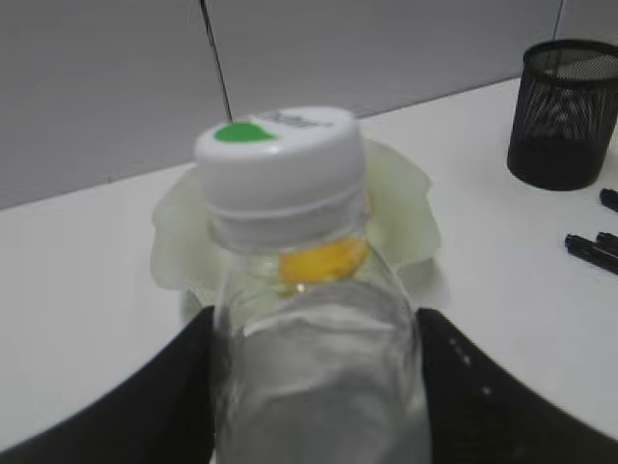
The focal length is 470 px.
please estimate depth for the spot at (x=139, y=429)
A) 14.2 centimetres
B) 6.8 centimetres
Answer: B) 6.8 centimetres
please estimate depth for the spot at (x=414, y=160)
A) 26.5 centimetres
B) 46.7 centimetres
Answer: B) 46.7 centimetres
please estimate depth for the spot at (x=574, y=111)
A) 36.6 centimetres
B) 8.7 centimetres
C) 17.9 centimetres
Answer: A) 36.6 centimetres
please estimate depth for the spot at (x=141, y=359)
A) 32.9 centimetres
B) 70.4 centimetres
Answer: A) 32.9 centimetres
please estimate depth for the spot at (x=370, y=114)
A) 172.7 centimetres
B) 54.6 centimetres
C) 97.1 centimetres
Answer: B) 54.6 centimetres
